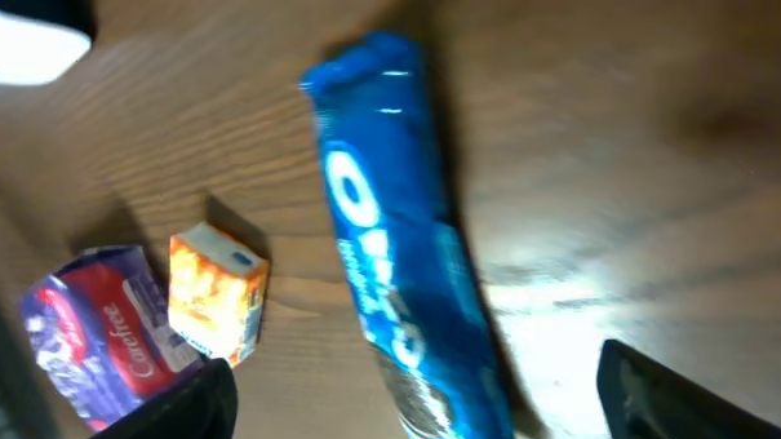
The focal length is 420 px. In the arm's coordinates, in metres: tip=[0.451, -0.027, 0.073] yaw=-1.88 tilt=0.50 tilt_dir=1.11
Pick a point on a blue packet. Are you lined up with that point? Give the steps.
Blue packet: pixel (412, 283)
Where the gripper would land: (507, 256)
Gap right in the image ≈ -0.026 m
Gap up in the image ≈ -0.006 m
Image right, in the arm's axes = (cos(yaw), sin(yaw)) = (cos(-1.88), sin(-1.88)) = (-0.304, -0.953)
Image up, in the arm's axes = (-sin(yaw), cos(yaw)) = (0.953, -0.304)
Move = gap right · image right + gap up · image up = -0.026 · (-0.304, -0.953) + (-0.006) · (0.953, -0.304) = (0.002, 0.027) m
Goal = tip + move = (0.451, -0.027) + (0.002, 0.027) = (0.453, 0.000) m
Length of the move = √(0.002² + 0.027²) = 0.027 m
Lined up (within 0.02 m)? 0.027 ≥ 0.02, so no
